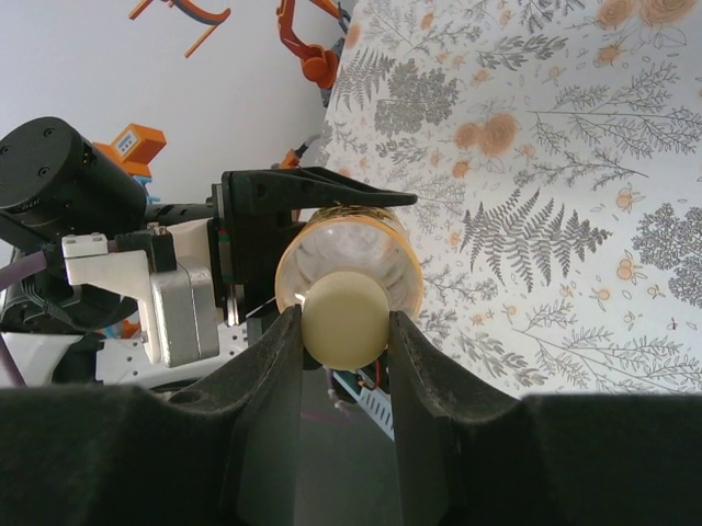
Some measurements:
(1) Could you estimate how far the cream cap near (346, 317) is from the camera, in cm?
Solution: Measured from the camera, the cream cap near (346, 317) is 13.7 cm away.
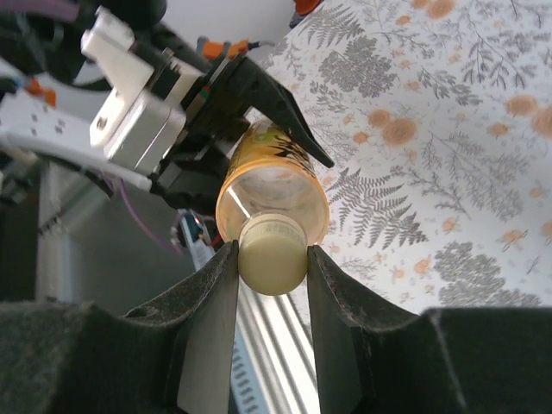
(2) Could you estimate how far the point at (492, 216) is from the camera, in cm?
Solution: Measured from the camera, the point at (492, 216) is 37.6 cm away.
